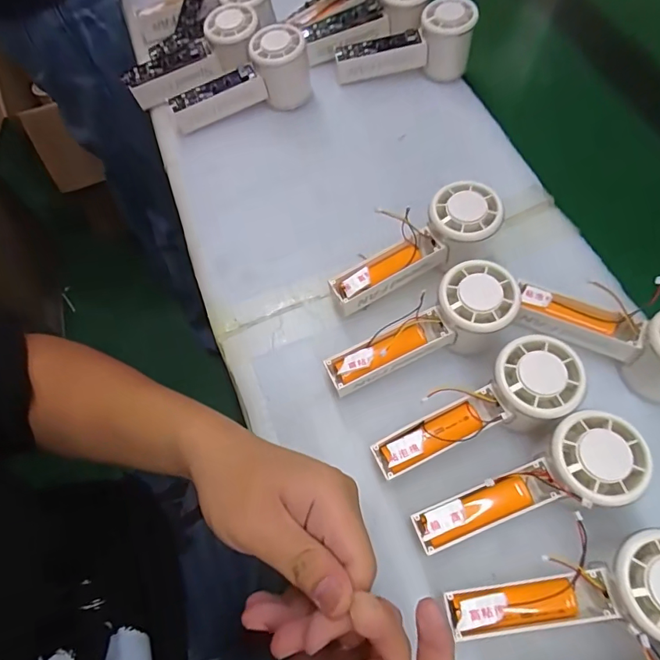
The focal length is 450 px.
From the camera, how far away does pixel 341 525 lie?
21.4 cm

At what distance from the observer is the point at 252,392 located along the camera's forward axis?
0.357m

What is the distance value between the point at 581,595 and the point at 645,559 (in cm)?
4.9

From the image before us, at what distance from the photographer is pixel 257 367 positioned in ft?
1.191

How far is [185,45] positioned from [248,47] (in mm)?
79

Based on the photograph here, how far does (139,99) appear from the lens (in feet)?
1.598

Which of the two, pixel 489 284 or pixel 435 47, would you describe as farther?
pixel 435 47

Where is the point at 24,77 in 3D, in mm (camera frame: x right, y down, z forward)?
(-775, -638, 1161)

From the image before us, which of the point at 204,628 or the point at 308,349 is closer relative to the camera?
the point at 308,349

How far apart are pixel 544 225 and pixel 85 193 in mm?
1134

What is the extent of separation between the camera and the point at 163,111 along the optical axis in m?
0.500

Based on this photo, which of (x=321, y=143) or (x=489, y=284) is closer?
(x=489, y=284)

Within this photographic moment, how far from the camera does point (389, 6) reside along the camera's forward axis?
1.639ft

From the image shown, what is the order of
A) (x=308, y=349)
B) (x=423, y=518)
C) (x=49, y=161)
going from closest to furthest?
1. (x=423, y=518)
2. (x=308, y=349)
3. (x=49, y=161)

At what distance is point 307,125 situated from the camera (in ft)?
1.568

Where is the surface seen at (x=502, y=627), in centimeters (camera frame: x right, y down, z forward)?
(10.2, 17.6, 25.8)

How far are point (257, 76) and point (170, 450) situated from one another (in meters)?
0.378

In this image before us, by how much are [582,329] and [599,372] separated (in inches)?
1.67

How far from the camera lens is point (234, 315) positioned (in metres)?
0.387

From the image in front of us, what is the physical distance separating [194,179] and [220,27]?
6.21 inches

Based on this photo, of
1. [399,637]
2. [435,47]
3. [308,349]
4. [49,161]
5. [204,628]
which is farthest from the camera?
[49,161]

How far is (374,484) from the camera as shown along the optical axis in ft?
1.056

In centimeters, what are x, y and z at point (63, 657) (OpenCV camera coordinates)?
(-16.5, 20.3, 27.4)
